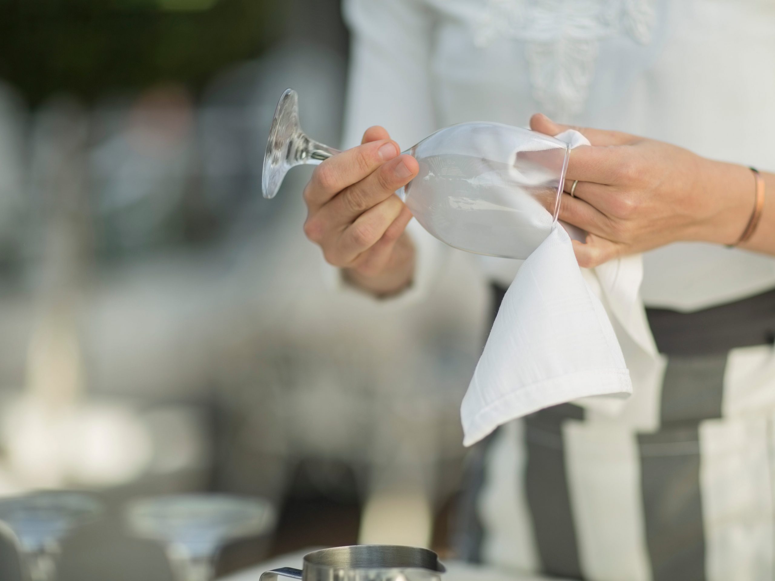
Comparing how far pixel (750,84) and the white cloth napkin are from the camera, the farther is pixel (750,84).
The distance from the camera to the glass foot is 0.812 metres.
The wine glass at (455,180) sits 0.754 metres from the camera.
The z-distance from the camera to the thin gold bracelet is 0.864 metres.
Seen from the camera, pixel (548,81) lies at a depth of 1.012 metres.
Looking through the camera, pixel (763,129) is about 0.965 metres away.
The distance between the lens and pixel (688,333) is 1.037 metres.
